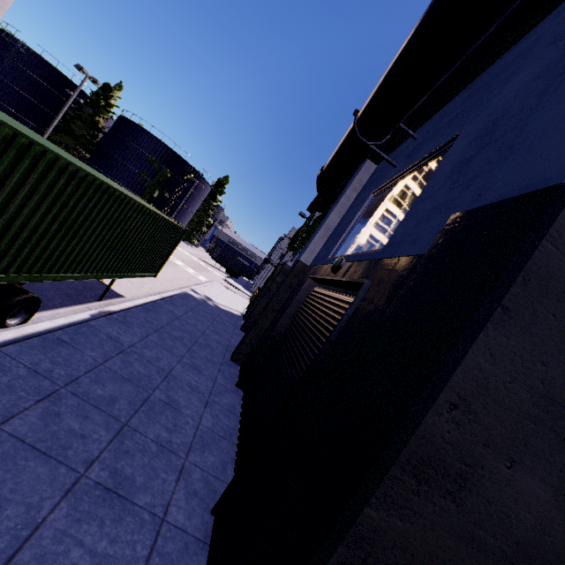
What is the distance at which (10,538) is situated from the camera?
2.80m

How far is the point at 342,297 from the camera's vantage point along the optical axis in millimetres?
6250

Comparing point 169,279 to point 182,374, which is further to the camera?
point 169,279

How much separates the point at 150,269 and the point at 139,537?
8.94 metres

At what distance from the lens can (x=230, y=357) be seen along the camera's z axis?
11539 mm

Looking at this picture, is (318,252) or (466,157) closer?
(466,157)

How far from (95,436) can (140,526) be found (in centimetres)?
154

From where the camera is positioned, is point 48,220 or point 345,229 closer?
point 48,220

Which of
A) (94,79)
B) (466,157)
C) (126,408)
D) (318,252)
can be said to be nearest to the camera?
(466,157)

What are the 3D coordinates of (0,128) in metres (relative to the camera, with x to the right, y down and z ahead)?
(-3.38, -1.84, 3.38)

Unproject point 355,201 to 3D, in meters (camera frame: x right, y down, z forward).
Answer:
(2.82, -3.13, 10.95)

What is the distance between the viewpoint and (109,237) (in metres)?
6.98

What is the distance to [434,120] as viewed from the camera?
294 inches

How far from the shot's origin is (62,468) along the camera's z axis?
3.70 metres

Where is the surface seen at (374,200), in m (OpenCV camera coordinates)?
(2.82, -2.49, 8.62)

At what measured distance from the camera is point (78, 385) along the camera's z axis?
17.0 ft

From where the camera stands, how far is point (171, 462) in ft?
16.1

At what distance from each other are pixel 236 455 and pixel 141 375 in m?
2.84

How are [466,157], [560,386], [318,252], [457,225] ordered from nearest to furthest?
[560,386], [457,225], [466,157], [318,252]

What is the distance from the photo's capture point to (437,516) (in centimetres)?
154

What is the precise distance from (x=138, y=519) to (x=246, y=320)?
13.7 meters

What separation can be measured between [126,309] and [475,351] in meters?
10.3

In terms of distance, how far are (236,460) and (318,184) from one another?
35.6 feet
